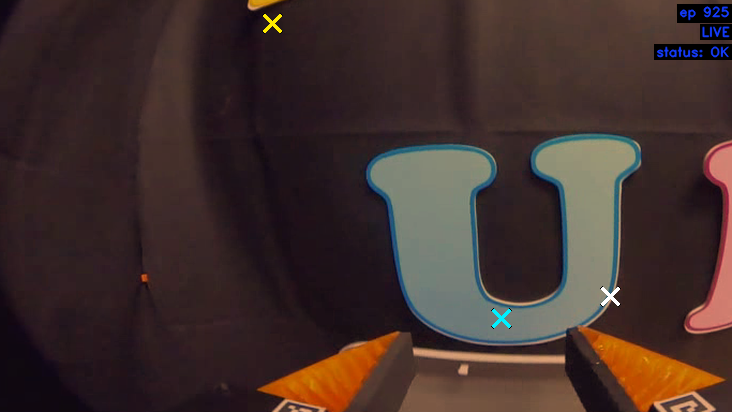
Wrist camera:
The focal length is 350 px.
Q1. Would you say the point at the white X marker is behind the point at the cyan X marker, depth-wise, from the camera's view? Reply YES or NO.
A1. NO

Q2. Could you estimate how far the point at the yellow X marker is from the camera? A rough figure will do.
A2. Roughly 489 millimeters from the viewpoint.

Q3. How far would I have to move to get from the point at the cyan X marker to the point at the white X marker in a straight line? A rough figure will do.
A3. Straight line: 144 millimeters.

